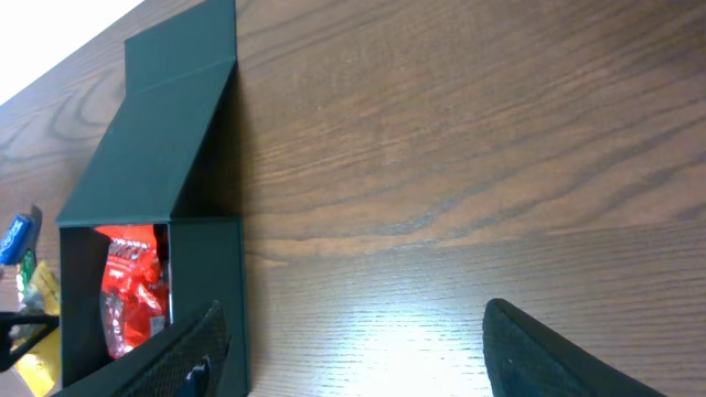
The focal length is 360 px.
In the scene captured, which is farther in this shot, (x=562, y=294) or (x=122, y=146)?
(x=122, y=146)

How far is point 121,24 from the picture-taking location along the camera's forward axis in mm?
474

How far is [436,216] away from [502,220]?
46mm

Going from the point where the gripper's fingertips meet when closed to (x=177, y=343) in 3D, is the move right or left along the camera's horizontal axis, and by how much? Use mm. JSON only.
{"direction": "left", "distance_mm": 34}

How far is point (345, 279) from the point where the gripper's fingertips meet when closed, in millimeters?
213

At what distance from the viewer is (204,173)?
39.1 centimetres

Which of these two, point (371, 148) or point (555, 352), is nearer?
point (555, 352)

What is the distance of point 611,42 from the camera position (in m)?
0.22

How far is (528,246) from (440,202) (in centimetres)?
6.6

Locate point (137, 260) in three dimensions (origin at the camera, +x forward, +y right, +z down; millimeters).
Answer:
(380, -227, 69)

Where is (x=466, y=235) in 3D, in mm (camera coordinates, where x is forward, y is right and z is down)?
(258, 84, 28)

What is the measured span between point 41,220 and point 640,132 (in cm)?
77.6

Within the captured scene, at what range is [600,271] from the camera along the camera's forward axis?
21.8 centimetres

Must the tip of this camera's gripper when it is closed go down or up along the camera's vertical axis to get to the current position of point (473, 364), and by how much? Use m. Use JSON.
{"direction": "down", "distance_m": 0.085}

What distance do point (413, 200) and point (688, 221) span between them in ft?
0.53

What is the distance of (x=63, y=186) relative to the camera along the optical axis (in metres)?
0.55

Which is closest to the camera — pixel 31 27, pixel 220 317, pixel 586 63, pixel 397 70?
pixel 220 317

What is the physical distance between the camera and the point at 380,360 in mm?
289

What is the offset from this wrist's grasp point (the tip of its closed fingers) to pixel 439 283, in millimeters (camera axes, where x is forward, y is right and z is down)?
(171, 67, 30)

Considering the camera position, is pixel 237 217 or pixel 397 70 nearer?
pixel 397 70

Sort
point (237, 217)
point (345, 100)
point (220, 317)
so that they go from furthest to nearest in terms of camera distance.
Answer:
1. point (237, 217)
2. point (345, 100)
3. point (220, 317)

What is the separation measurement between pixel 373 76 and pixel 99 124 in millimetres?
422

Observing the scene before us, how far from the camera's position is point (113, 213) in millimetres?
338

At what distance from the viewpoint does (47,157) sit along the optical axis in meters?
0.57

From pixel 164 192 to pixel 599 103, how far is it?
0.33 metres

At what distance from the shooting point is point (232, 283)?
0.35 meters

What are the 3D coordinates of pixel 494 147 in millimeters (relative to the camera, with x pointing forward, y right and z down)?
(249, 101, -35)
